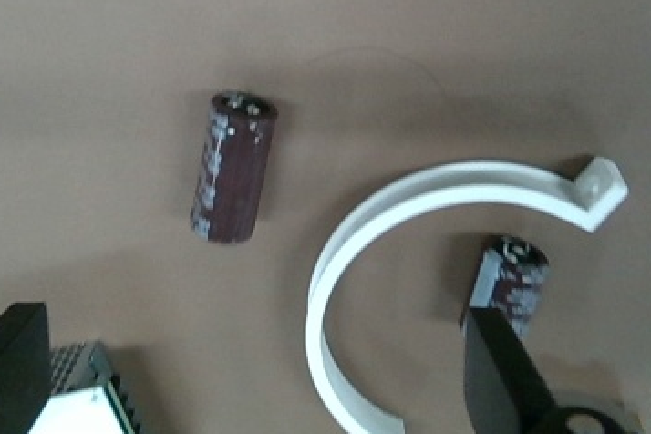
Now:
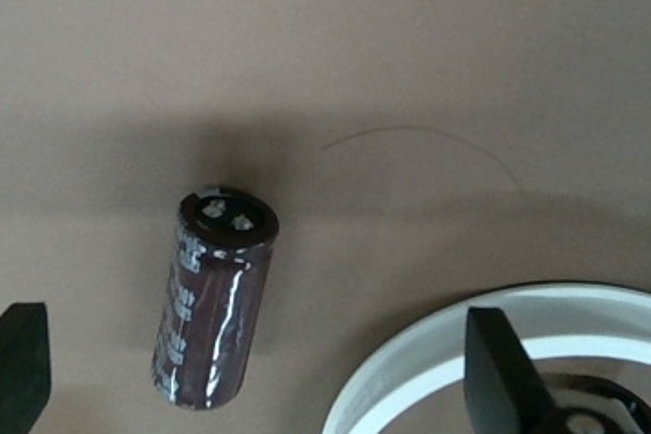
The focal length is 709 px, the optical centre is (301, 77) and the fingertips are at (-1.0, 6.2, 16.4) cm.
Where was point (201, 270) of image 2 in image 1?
[226, 139]
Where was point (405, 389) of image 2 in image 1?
[365, 229]
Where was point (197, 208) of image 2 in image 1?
[223, 101]
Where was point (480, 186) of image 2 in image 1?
[415, 89]
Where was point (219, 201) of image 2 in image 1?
[237, 97]
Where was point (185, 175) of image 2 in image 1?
[212, 84]
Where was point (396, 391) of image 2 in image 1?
[360, 231]
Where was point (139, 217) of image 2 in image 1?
[181, 117]
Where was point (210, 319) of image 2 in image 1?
[233, 175]
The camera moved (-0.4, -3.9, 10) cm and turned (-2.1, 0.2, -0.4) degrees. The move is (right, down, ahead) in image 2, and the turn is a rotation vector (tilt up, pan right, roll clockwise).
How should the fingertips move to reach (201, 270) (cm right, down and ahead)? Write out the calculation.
In image 1: (226, 139)
Lens distortion: small
With the camera's turn undone = (226, 139) rotated by (2.1, -0.2, 0.4) degrees = (223, 112)
Parallax in y = 112 - 270 = -158 px
Pixels from centre = 112 - 77 = 35 px
Depth = (focal length * move down - pixels from centre * move ahead) / parallax = (709 * (-3.9) - 35 * 10) / (-158) = (-2765.1 - 350) / (-158) = -3115.1 / (-158) = 19.7 cm
Right of the camera = (x - centre x) * depth / focal length = (201 - 301) * 19.7 / 709 = -2.8 cm
Down from the camera = (y - centre y) * depth / focal length = (270 - 77) * 19.7 / 709 = 5.4 cm
Offset = (right, down, depth) - fingertips = (-2.8, 5.4, 19.7) - (-1.0, 6.2, 16.4) = (-1.8, -0.8, 3.3) cm
Would closing now pinch that exact spot? no
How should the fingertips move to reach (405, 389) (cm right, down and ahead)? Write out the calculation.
In image 1: (365, 229)
Lens distortion: small
With the camera's turn undone = (365, 229) rotated by (2.1, -0.2, 0.4) degrees = (361, 202)
Parallax in y = 202 - 389 = -187 px
Pixels from centre = 202 - 77 = 125 px
Depth = (focal length * move down - pixels from centre * move ahead) / parallax = (709 * (-3.9) - 125 * 10) / (-187) = (-2765.1 - 1250) / (-187) = -4015.1 / (-187) = 21.5 cm
Right of the camera = (x - centre x) * depth / focal length = (405 - 301) * 21.5 / 709 = 3.2 cm
Down from the camera = (y - centre y) * depth / focal length = (389 - 77) * 21.5 / 709 = 9.5 cm
Offset = (right, down, depth) - fingertips = (3.2, 9.5, 21.5) - (-1.0, 6.2, 16.4) = (4.2, 3.3, 5.1) cm
Would closing now pinch that exact spot? no
